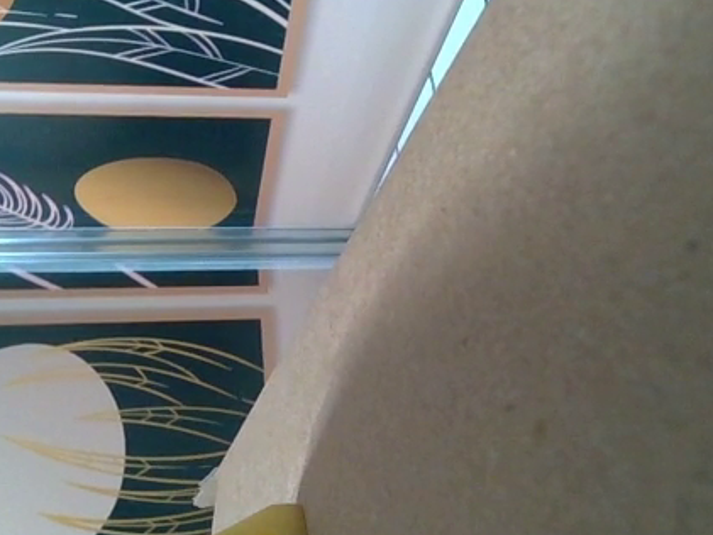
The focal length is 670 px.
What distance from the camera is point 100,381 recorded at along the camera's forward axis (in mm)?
747

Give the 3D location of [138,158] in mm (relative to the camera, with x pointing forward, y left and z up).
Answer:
(670, 224, 112)

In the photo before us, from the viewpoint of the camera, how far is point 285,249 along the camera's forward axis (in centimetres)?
84.6

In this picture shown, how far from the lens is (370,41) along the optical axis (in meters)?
0.564

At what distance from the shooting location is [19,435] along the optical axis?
70.2 cm

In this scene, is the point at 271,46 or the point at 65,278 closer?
the point at 271,46

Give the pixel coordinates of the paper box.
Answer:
(598, 270)

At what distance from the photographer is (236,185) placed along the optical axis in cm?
74.0

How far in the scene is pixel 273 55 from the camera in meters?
0.565

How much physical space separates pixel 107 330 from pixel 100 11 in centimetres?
40.0

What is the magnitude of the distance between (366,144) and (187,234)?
0.261m

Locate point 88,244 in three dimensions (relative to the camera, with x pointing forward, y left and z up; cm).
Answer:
(79.0, 32.6, 2.8)

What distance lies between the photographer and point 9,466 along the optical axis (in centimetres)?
68.7

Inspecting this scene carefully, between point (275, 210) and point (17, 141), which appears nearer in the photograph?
point (17, 141)

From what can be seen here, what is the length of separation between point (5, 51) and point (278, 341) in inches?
17.25

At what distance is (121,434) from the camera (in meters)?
0.727

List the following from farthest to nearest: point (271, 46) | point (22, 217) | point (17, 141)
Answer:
1. point (22, 217)
2. point (17, 141)
3. point (271, 46)

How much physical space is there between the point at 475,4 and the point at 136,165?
0.385 meters
